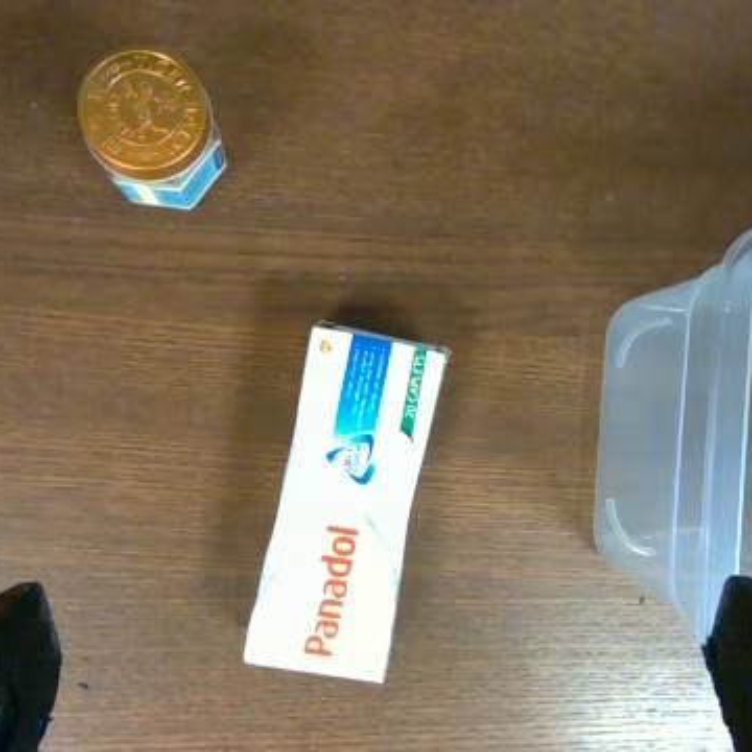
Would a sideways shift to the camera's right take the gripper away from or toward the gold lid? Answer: away from
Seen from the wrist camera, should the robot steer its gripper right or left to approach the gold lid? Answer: left
